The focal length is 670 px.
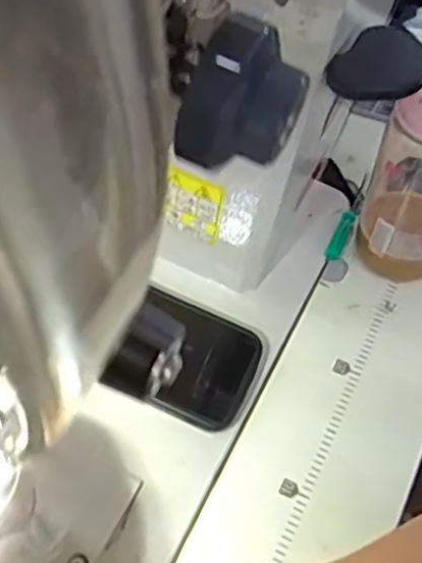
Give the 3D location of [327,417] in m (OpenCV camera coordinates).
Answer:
(0.080, 0.094, 0.464)

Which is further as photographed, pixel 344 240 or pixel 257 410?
pixel 344 240

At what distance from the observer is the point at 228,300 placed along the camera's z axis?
0.511 m

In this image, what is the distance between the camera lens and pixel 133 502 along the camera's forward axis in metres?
0.416

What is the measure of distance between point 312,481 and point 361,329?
12.5cm

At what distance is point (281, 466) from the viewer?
0.441 meters

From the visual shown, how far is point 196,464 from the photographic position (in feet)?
1.430

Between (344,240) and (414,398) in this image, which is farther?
(344,240)

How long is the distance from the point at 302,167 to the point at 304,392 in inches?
8.31

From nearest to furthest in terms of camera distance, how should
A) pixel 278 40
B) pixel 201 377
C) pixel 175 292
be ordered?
pixel 278 40 < pixel 201 377 < pixel 175 292

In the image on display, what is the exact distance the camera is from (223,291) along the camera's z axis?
513 mm

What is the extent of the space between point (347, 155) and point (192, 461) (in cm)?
31.5

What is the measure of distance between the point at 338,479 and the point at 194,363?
0.122m

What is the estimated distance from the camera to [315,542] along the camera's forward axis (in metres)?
0.415

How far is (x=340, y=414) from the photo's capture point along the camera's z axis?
46.5 cm

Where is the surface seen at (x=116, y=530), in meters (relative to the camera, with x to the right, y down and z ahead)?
(-0.058, 0.153, 0.404)

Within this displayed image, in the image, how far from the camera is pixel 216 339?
0.479m

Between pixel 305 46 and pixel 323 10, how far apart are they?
0.020m

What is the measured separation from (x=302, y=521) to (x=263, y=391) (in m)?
0.093

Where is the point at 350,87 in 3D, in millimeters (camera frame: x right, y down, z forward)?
(69, -97, 344)

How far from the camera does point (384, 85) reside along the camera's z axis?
13.57 inches

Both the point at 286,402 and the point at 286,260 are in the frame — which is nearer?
the point at 286,402

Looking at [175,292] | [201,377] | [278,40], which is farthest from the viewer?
[175,292]
